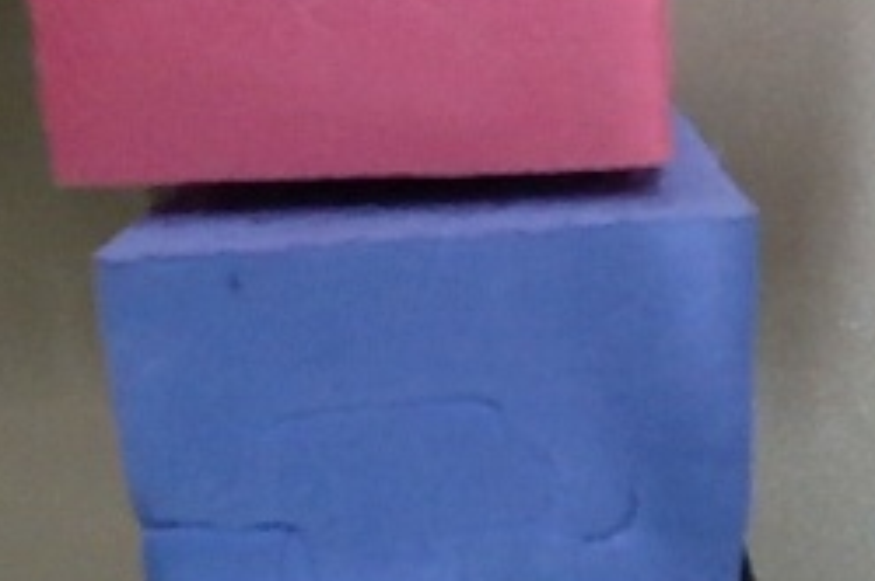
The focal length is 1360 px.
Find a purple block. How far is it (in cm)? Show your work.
Location: (439, 432)
Endpoints: (150, 556), (746, 474)
Span in the image = sqrt((746 - 150)^2 + (556 - 474)^2) = 602 px
True span: about 5.6 cm
Distance = focal length * true span / span in the image = 1360 * 5.6 / 602 = 12.7 cm
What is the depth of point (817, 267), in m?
0.182
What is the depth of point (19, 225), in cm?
19.3
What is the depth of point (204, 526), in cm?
12.5
